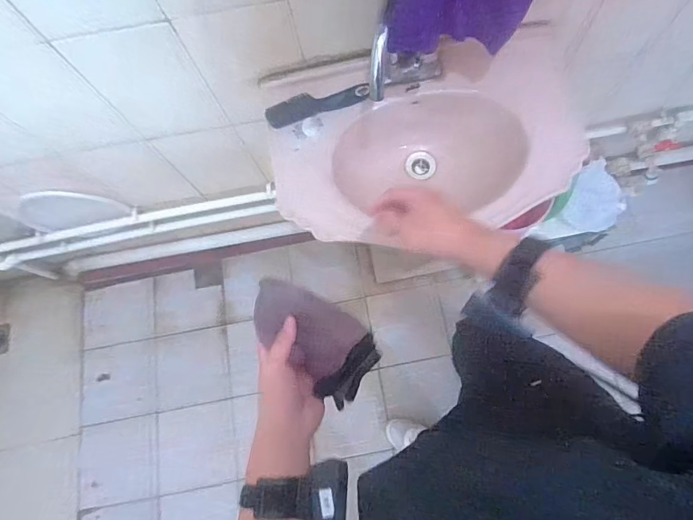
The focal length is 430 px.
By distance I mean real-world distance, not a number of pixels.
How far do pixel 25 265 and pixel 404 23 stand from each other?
1318 mm

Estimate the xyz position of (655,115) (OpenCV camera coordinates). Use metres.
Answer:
(0.859, -0.402, 1.117)

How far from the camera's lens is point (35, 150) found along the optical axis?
1.001 meters

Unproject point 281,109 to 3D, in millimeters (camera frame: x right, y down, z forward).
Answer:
(-122, -287, 826)

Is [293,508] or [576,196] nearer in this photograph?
[293,508]

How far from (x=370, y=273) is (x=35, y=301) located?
1.107 m

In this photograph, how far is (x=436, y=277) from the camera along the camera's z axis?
4.654 feet

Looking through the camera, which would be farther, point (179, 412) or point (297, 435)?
point (179, 412)

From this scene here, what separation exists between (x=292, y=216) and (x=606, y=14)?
731 millimetres

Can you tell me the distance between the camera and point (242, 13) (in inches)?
28.56

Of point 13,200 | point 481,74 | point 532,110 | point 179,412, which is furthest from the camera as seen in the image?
point 179,412

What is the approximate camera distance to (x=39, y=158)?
1017 mm

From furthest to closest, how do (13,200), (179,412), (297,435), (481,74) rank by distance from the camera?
(179,412) > (13,200) > (481,74) > (297,435)

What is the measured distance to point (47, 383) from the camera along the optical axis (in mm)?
1539

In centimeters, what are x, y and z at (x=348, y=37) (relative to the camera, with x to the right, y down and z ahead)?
(0.6, -42.8, 82.1)

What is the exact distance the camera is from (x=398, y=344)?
1.433m

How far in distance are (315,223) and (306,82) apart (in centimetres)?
30.6

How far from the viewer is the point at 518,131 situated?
0.792 m

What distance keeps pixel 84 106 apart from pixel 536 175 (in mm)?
930

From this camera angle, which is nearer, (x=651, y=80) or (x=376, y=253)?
(x=651, y=80)

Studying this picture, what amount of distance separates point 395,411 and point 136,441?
2.623ft

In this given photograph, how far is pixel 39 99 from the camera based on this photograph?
90.1cm

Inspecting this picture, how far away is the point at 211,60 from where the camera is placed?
0.803 m
